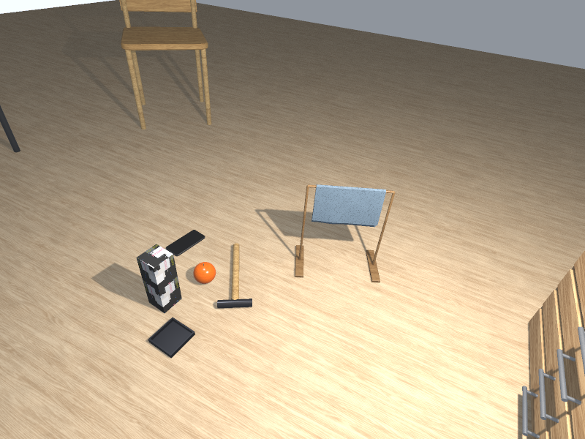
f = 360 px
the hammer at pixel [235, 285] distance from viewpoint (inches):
47.1
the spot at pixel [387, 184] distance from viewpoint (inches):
71.2
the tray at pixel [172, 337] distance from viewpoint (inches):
41.6
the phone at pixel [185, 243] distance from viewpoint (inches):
53.7
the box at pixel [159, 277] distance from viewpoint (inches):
40.7
